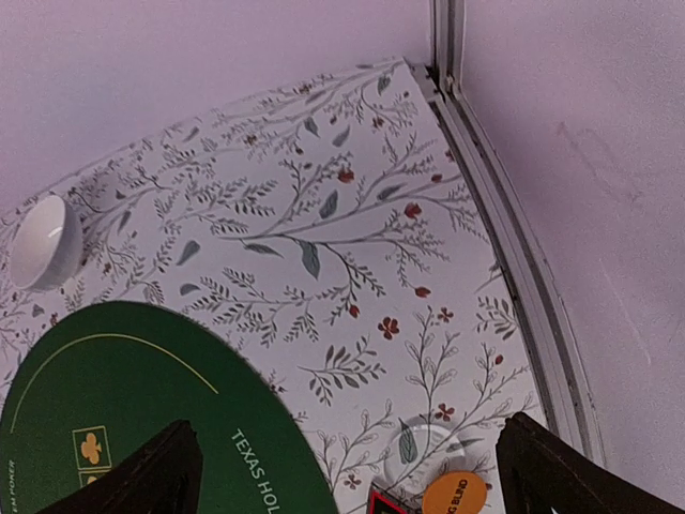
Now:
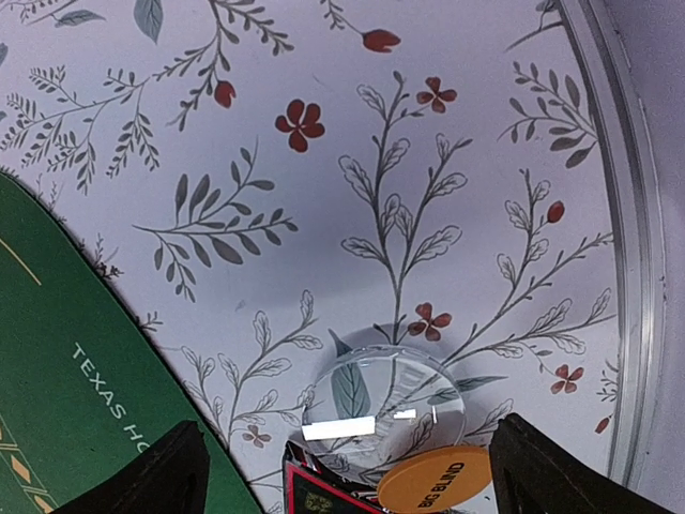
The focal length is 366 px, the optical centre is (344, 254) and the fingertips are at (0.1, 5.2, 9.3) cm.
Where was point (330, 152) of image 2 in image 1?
[401, 340]
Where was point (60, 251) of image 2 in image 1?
[240, 375]
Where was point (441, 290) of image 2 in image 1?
[449, 397]
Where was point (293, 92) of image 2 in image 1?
[386, 313]
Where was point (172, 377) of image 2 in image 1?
[308, 448]
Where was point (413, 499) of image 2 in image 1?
[442, 509]
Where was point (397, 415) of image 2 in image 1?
[431, 459]
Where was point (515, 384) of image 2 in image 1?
[488, 443]
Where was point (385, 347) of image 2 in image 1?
[424, 425]
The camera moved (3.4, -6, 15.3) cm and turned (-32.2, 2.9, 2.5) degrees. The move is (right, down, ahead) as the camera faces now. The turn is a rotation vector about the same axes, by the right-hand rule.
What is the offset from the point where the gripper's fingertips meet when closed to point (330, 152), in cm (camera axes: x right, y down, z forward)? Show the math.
Same point in image 1: (401, 340)
Lens distortion: too large to triangulate
Depth by eye ≈ 11.5 cm
Right of the camera = (x - centre x) · depth / focal length = (330 - 344) · 11.5 / 366 = -0.4 cm
Down from the camera = (y - centre y) · depth / focal length = (152 - 254) · 11.5 / 366 = -3.2 cm
Offset = (right, down, depth) - fingertips = (-0.4, -3.2, 11.5) - (0.1, 5.2, 9.3) = (-0.5, -8.4, 2.2) cm
Is that point where the fingertips would close? no
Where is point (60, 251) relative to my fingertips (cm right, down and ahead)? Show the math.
Same point in image 1: (240, 375)
Lens distortion: too large to triangulate
Depth by eye ≈ 13.4 cm
Right of the camera ≈ -13.2 cm
Down from the camera ≈ -0.2 cm
Offset = (right, down, depth) - fingertips = (-13.2, -0.2, 13.4) - (0.1, 5.2, 9.3) = (-13.3, -5.4, 4.1) cm
Is that point where the fingertips would close? no
